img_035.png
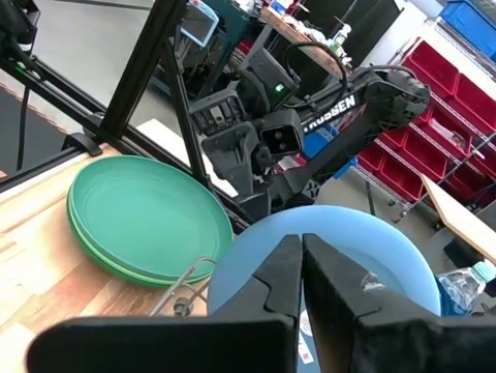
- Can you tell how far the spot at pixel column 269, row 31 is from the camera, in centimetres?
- 226.4 centimetres
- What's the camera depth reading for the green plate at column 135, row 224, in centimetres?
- 52.7 centimetres
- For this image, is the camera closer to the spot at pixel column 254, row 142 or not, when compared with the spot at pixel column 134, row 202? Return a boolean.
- true
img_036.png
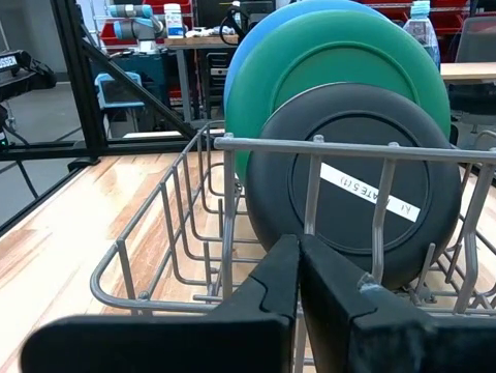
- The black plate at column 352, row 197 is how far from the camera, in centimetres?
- 27.5 centimetres
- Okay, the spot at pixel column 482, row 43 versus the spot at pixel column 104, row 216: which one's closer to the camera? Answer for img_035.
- the spot at pixel column 104, row 216
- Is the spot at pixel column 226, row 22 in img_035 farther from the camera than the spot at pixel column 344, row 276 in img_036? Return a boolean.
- true
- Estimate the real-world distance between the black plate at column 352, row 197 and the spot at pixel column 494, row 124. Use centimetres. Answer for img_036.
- 310.8 centimetres
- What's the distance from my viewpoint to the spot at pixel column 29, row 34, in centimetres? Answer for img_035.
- 63.1 centimetres
